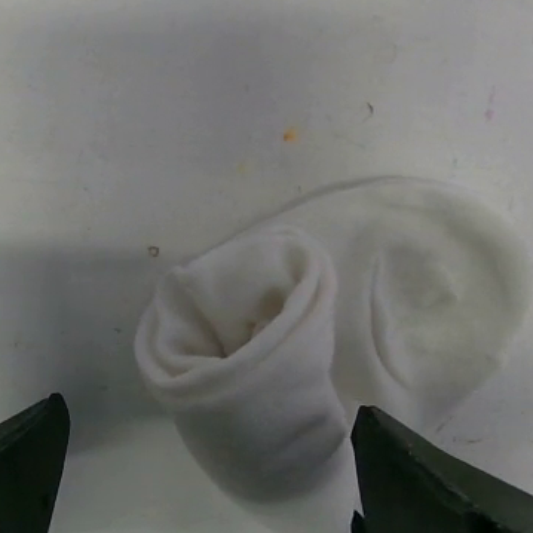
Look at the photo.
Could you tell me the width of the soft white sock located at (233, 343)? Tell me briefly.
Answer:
About 46mm, judging by the image.
